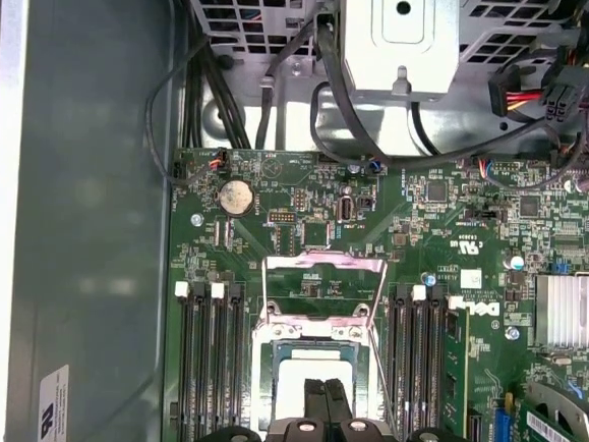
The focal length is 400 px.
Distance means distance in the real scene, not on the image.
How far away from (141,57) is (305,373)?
191 mm

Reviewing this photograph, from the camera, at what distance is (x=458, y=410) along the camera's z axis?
0.215 metres

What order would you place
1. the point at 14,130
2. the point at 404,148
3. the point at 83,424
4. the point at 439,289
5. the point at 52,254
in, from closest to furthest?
1. the point at 14,130
2. the point at 52,254
3. the point at 83,424
4. the point at 439,289
5. the point at 404,148

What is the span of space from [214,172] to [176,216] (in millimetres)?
35

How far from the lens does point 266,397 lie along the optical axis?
23.8 centimetres

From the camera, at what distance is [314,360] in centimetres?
23.4

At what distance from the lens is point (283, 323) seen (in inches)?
9.21

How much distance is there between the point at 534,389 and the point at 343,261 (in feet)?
0.409

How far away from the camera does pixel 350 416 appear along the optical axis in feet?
0.396

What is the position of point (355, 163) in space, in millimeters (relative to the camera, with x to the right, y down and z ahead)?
(34, -32, 222)

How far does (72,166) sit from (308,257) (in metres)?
0.138

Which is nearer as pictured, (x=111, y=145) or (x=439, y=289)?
(x=111, y=145)

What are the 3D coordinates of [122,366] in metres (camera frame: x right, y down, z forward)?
(-0.081, 0.068, 0.189)

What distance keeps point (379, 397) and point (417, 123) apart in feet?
0.556

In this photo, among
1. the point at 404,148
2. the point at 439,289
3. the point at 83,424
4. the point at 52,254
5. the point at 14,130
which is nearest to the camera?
the point at 14,130

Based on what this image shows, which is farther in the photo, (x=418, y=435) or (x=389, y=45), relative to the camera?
(x=389, y=45)

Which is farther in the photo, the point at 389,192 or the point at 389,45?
the point at 389,192

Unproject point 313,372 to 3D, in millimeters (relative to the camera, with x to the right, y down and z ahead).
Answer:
(11, 88, 232)

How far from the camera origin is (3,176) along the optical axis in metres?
0.097

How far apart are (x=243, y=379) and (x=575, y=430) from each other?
0.171 m

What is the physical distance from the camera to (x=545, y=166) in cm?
24.7

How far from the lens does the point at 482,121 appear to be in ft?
0.859

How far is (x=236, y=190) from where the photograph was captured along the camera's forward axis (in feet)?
0.790
